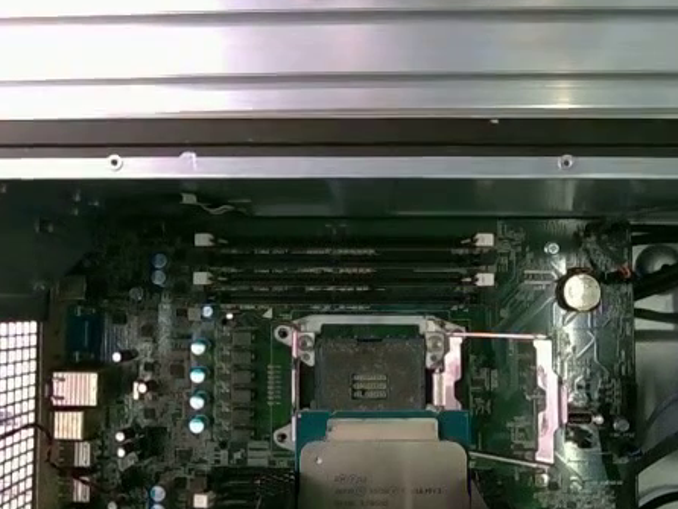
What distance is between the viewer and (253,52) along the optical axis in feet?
1.183

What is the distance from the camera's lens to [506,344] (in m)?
0.323

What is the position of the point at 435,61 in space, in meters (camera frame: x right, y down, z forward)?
(0.057, -0.114, 0.356)

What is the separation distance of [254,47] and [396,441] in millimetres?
277

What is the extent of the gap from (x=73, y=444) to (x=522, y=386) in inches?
9.35

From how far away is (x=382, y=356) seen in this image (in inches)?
12.69

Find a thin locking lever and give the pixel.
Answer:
[502, 336]

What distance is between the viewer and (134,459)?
0.323 m

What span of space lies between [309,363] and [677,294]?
0.213 meters

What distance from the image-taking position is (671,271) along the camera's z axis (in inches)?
13.02

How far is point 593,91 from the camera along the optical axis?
0.351 meters

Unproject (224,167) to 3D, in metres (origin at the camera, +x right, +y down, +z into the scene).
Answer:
(-0.035, -0.026, 0.184)

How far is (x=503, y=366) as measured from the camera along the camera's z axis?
32.2 centimetres

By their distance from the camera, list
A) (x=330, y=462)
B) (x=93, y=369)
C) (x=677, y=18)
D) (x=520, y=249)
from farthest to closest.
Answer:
(x=677, y=18) > (x=520, y=249) > (x=93, y=369) > (x=330, y=462)

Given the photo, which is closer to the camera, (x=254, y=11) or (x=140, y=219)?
(x=140, y=219)

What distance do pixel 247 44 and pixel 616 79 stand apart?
219 millimetres

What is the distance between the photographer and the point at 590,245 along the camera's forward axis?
0.326 m
